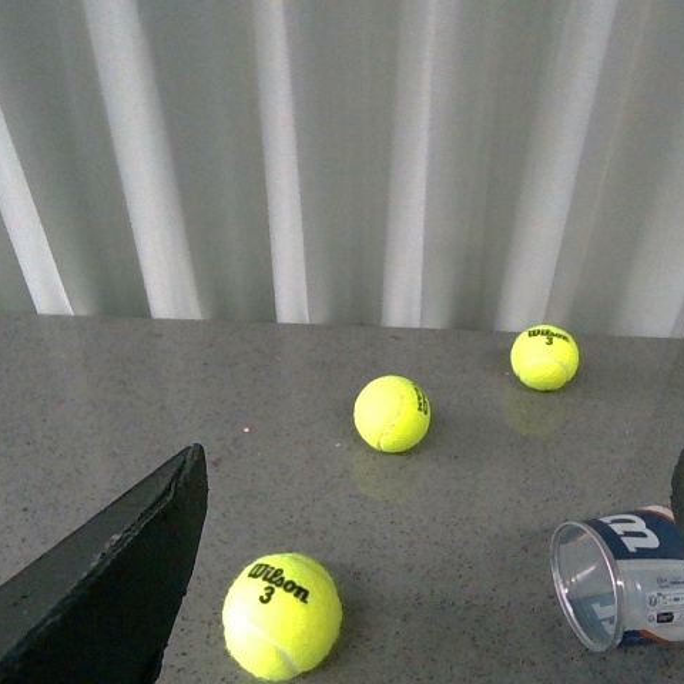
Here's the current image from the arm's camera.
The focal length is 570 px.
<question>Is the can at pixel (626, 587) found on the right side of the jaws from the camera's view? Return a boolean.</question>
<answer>True</answer>
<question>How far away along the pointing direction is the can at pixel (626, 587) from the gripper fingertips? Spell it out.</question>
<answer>Five inches</answer>
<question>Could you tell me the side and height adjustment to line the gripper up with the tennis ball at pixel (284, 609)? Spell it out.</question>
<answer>Left two inches / down eight inches</answer>
